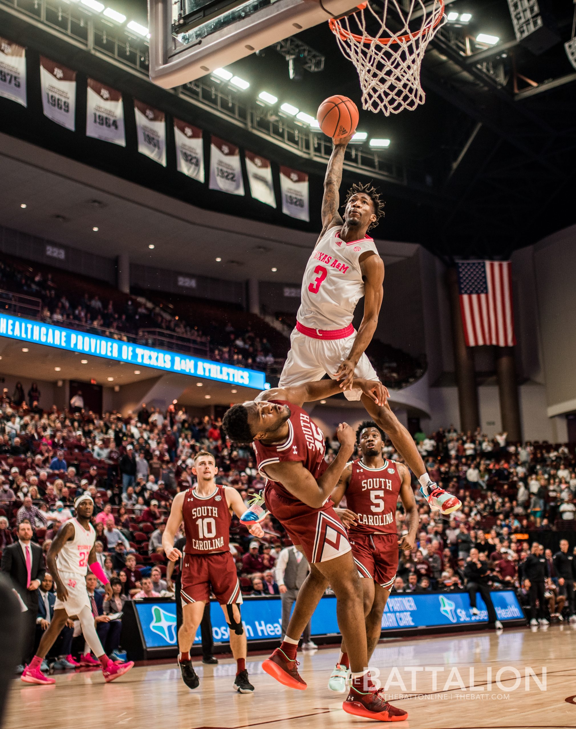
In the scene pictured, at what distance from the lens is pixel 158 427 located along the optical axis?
2236 cm

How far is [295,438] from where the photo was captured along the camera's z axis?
173 inches

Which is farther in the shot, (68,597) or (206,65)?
(68,597)

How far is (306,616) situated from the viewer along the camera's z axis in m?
4.94

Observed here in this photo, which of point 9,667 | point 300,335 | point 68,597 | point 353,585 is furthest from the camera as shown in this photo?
point 68,597

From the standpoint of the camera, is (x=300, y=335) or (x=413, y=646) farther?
(x=413, y=646)

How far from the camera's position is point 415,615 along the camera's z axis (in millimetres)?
14141

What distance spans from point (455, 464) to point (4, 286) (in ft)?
56.6

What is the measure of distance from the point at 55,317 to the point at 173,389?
19.4 ft

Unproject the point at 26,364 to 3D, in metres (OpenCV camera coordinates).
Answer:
(-9.19, -0.02, 25.62)

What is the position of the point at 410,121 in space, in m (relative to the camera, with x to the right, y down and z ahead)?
(4.90, -9.72, 29.16)

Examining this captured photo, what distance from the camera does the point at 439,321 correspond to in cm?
3466

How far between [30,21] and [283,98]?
9.23 metres

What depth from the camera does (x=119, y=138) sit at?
2189 centimetres

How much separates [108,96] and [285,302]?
1485 cm

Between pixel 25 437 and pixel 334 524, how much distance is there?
47.9 ft

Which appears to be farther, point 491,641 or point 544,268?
point 544,268

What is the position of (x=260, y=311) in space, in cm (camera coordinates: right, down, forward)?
(-128, -248, 3403)

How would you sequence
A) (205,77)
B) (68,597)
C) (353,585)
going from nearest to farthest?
(353,585), (68,597), (205,77)

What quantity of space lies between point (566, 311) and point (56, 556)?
28.7 metres

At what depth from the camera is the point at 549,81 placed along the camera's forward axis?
2455 cm

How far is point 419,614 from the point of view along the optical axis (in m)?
14.2

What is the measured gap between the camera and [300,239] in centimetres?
3109
